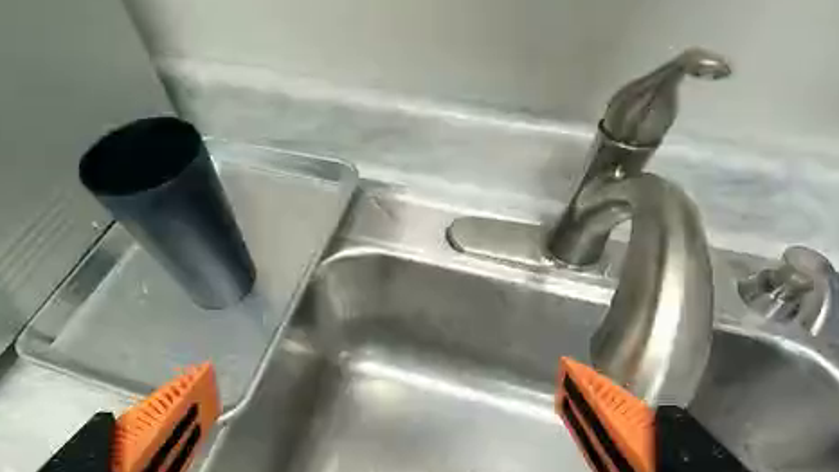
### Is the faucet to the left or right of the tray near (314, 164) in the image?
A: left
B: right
B

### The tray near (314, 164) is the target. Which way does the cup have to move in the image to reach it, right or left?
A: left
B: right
B

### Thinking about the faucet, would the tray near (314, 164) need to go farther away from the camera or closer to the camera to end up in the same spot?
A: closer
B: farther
A

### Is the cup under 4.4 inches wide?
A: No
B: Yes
B

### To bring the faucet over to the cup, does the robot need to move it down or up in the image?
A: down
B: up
B

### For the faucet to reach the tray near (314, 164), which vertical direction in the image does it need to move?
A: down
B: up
B

